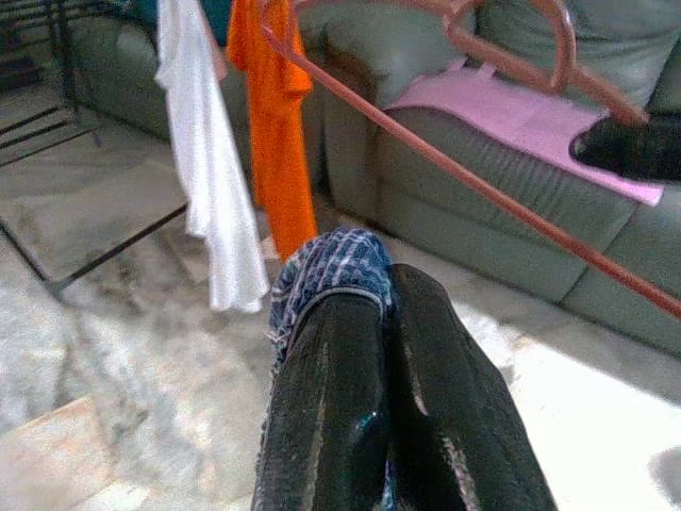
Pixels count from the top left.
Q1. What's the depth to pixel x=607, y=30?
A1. 102.8cm.

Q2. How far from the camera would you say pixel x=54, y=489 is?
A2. 69.9cm.

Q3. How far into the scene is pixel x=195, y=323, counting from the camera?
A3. 93.2cm.

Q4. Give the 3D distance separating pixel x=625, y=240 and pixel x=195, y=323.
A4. 88.2cm.

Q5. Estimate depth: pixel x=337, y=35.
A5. 90.2cm.

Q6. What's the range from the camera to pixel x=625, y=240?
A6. 81.9cm.

